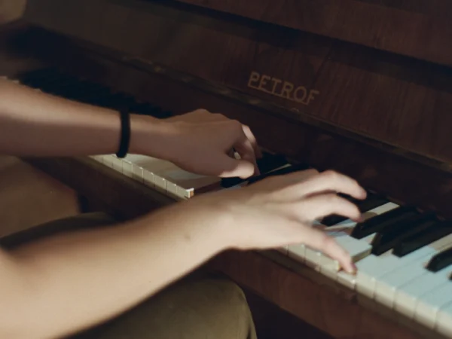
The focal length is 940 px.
The black bracelet is at a depth of 1.168 m.
The true length of the black bracelet, not its pixel size, is 0.060 m.
